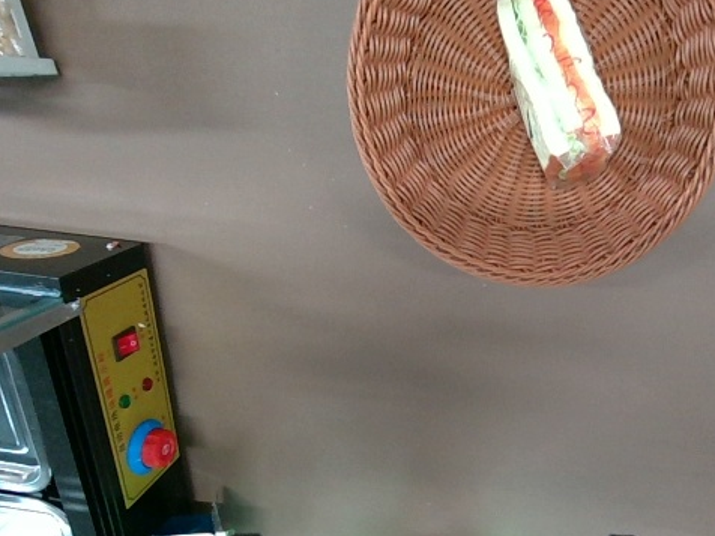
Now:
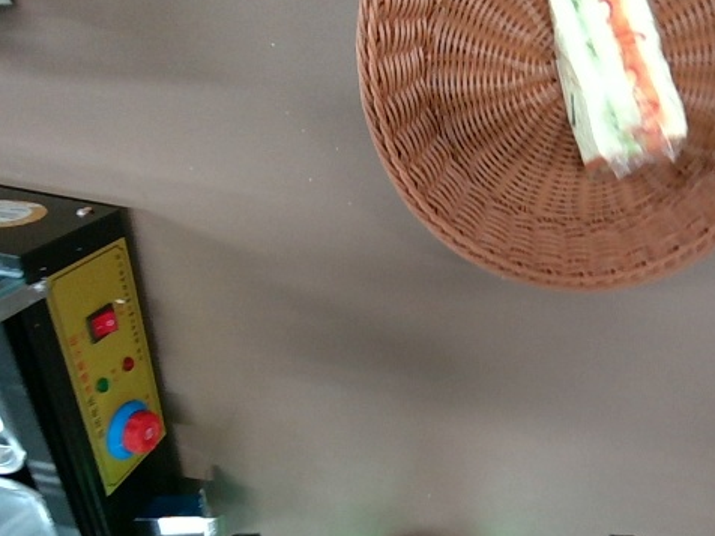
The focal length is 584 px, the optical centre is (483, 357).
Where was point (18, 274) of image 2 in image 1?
[57, 293]
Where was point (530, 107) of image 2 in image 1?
[497, 131]
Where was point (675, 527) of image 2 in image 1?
[664, 520]
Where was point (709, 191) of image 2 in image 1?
[655, 192]
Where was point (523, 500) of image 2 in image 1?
[518, 502]
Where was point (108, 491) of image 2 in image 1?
[128, 505]
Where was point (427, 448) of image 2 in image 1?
[424, 454]
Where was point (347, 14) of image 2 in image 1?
[339, 64]
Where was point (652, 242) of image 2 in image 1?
[610, 238]
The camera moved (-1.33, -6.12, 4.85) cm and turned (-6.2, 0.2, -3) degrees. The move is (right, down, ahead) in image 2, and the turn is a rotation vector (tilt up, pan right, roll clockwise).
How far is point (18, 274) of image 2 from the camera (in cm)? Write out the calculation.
Same point in image 1: (57, 293)
Lens distortion: small
Without the rotation = (57, 293) rotated by (6.2, -0.2, 3) degrees = (51, 205)
Shift in y = 205 - 274 = -69 px
Pixels from centre = 205 - 357 = -152 px
Depth = (focal length * move down - pixels from centre * move ahead) / shift = (584 * (-6.12) - (-152) * 4.85) / (-69) = (-3574.08 - (-737.2)) / (-69) = -2836.88 / (-69) = 41.1 cm
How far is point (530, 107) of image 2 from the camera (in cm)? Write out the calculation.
Same point in image 1: (497, 131)
Lens distortion: small
Without the rotation = (497, 131) rotated by (6.2, -0.2, 3) degrees = (510, 56)
Shift in y = 56 - 107 = -51 px
Pixels from centre = 56 - 357 = -301 px
Depth = (focal length * move down - pixels from centre * move ahead) / shift = (584 * (-6.12) - (-301) * 4.85) / (-51) = (-3574.08 - (-1459.85)) / (-51) = -2114.23 / (-51) = 41.5 cm
